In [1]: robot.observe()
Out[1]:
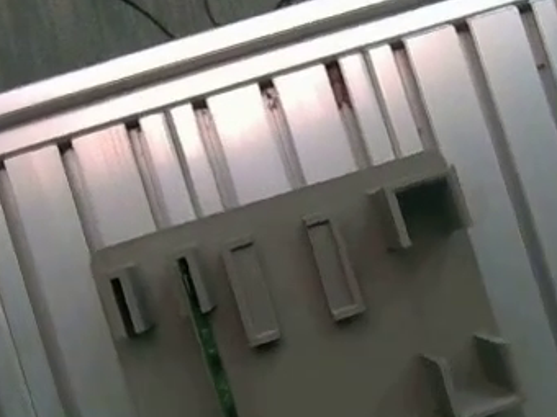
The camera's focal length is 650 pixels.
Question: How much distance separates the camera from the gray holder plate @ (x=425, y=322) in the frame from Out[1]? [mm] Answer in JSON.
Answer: {"value_mm": 359}

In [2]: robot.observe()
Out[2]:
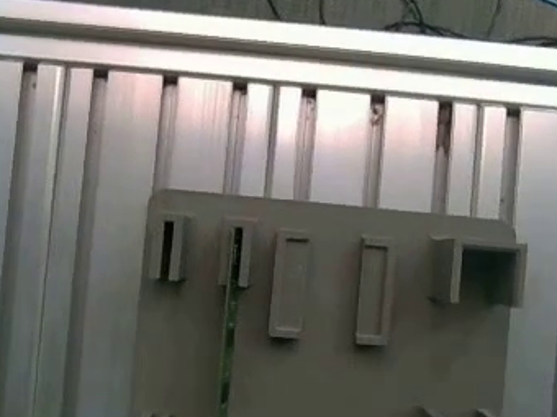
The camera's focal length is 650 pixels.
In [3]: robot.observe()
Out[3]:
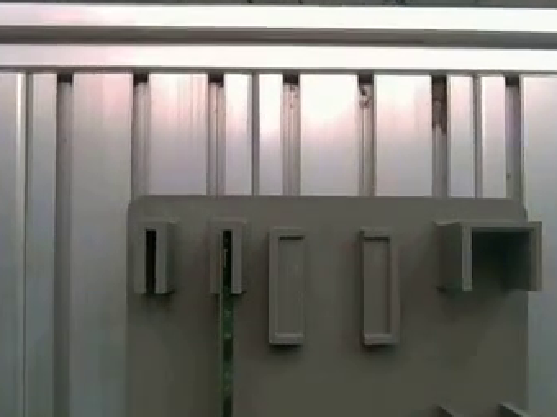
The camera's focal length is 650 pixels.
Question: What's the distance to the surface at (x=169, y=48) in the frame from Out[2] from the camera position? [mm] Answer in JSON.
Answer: {"value_mm": 381}

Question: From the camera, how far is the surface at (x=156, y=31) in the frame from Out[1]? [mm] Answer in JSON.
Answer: {"value_mm": 1216}

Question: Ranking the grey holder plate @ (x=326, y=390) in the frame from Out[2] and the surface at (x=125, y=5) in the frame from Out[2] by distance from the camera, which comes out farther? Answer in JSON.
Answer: {"value": "surface at (x=125, y=5) in the frame from Out[2]"}

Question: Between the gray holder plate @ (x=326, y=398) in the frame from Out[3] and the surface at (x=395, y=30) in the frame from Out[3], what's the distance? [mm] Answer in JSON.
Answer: {"value_mm": 197}

